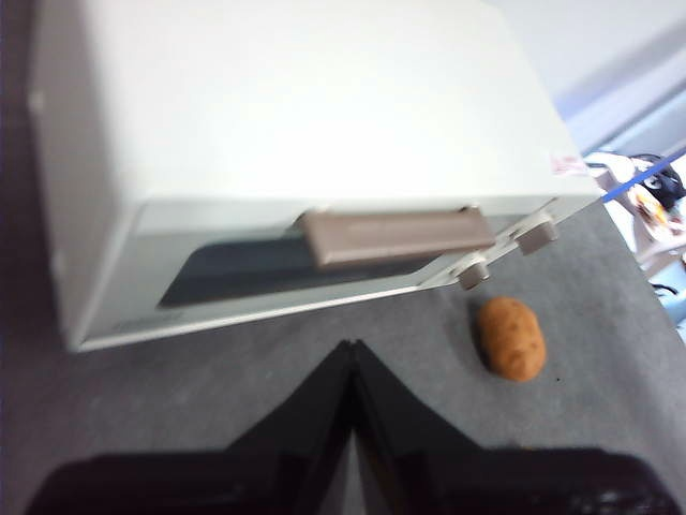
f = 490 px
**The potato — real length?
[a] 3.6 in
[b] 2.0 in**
a

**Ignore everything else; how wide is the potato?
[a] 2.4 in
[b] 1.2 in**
a

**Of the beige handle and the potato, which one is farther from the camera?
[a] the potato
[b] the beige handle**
a

